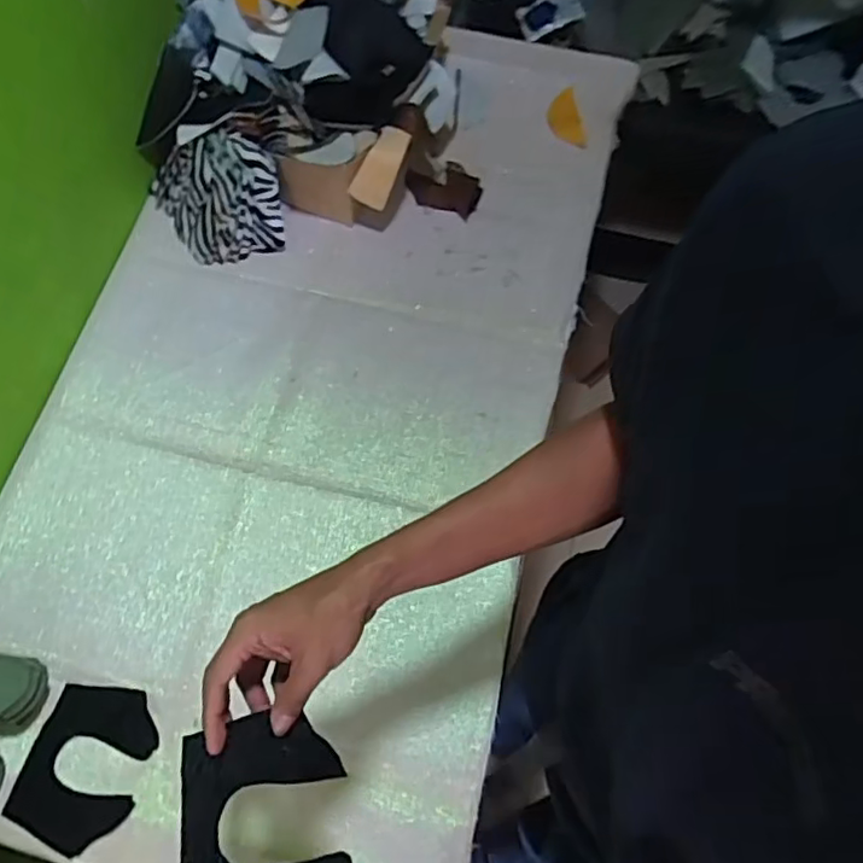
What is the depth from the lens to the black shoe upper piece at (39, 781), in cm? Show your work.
Edges: (135, 689), (53, 851)
Actual span across the view: about 18.6 cm
Span in the image = sqrt((135 - 53)^2 + (851 - 689)^2) = 182 px
Focal length: about 700 px
Depth = focal length * actual span / span in the image = 700 * 18.6 / 182 = 71.5 cm
